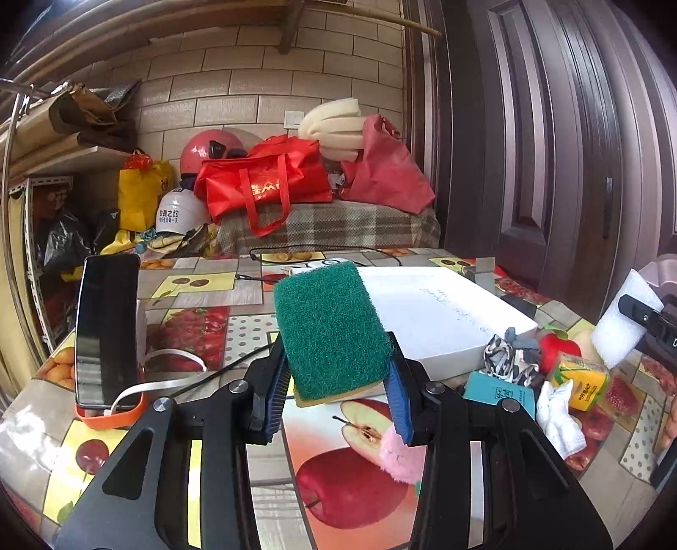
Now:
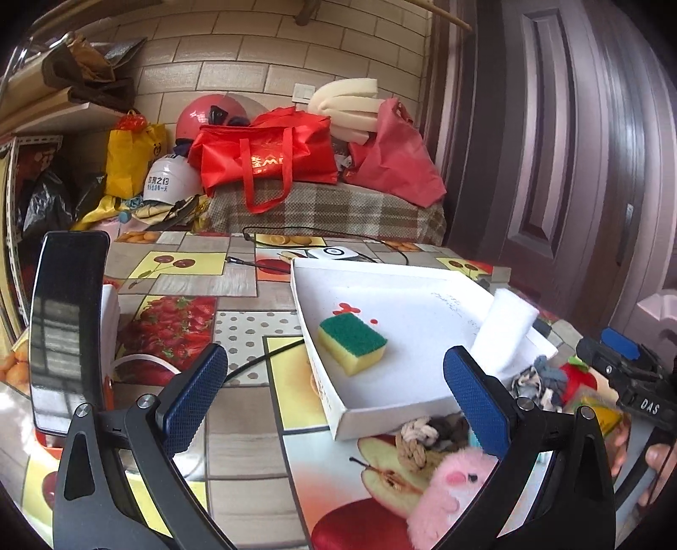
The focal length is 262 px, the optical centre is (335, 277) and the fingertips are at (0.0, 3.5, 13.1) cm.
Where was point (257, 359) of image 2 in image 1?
[261, 348]
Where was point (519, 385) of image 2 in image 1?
[487, 353]
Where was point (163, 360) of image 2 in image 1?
[187, 353]
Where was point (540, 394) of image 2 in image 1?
[509, 359]
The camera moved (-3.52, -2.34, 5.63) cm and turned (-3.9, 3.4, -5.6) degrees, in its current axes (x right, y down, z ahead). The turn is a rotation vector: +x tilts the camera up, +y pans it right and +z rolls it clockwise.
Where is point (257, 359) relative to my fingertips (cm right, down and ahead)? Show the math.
Match in image 1: (261, 348)
Lens distortion: small
Corrected for the turn = (261, 348) rotated by (3.9, -3.4, 5.6) degrees = (239, 322)
Disparity in y = 322 - 359 = -37 px
Pixels from centre = 322 - 277 = 45 px
Depth = (focal length * move down - pixels from centre * move ahead) / disparity = (262 * (-2.34) - 45 * 5.63) / (-37) = (-613.08 - 253.35) / (-37) = -866.43 / (-37) = 23.4 cm
Right of the camera ≈ -7.5 cm
Down from the camera ≈ 7.8 cm
From the fingertips = (right, down, depth) - fingertips = (-7.5, 7.8, 23.4) - (0.0, 3.5, 13.1) = (-7.5, 4.3, 10.3) cm
Between the fingers? no
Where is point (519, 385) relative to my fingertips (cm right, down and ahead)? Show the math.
Match in image 1: (487, 353)
Lens distortion: too large to triangulate
Depth ≈ 17.3 cm
Right of the camera ≈ 16.1 cm
Down from the camera ≈ 9.5 cm
From the fingertips = (right, down, depth) - fingertips = (16.1, 9.5, 17.3) - (0.0, 3.5, 13.1) = (16.1, 6.0, 4.2) cm
Between the fingers? no
